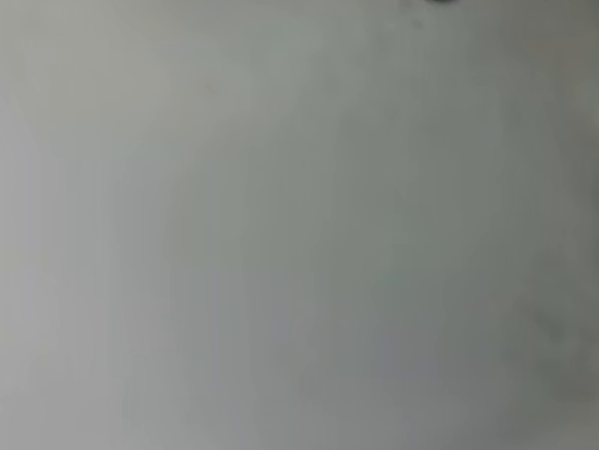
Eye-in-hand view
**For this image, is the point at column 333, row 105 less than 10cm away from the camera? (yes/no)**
No.

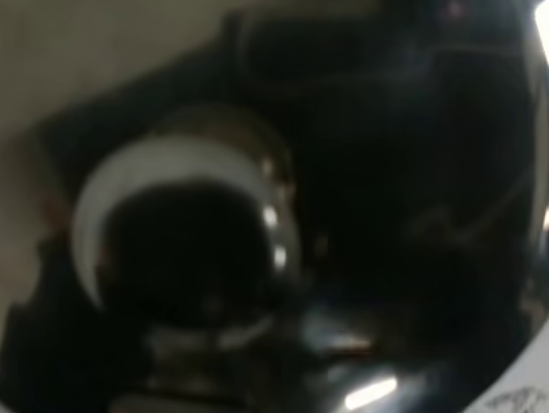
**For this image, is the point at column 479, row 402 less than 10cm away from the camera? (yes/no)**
No.

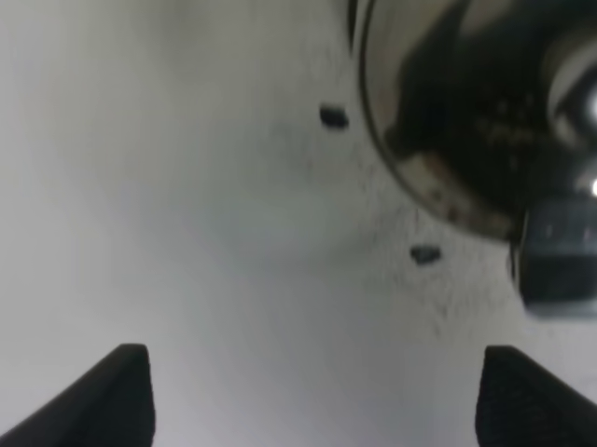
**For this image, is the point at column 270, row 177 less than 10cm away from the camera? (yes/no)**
No.

